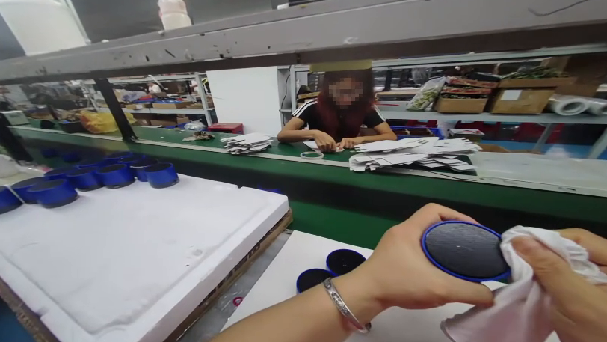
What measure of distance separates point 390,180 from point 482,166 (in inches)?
12.77

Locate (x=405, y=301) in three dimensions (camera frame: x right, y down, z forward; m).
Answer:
(0.077, 0.132, 0.188)

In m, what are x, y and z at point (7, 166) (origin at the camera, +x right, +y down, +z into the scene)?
(-1.188, -0.022, 0.818)

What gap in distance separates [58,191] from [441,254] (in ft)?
1.966

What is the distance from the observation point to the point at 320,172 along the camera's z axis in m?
0.798

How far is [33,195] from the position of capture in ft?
1.249

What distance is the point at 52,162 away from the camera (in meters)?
0.890

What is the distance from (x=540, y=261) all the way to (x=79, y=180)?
0.680 metres

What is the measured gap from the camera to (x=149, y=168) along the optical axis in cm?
44.4

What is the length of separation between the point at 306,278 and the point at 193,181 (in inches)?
13.42

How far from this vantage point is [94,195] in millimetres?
441

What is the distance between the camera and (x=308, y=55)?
62.9cm

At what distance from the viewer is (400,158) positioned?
0.779 metres

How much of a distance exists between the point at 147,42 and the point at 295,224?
2.062 ft

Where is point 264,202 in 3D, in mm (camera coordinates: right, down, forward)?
(-69, 75, 410)

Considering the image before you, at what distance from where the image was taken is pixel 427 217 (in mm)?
222

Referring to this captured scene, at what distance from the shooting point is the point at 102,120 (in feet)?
4.461
